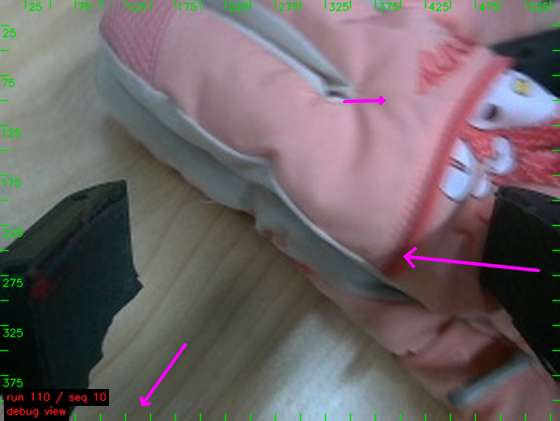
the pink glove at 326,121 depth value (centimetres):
9.4
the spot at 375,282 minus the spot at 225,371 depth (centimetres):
-2.3
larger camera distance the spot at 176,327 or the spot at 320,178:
spot at 176,327
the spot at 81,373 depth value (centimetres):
7.5
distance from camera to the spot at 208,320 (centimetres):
13.4
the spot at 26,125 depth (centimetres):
13.4
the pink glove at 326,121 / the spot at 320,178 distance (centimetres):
1.2
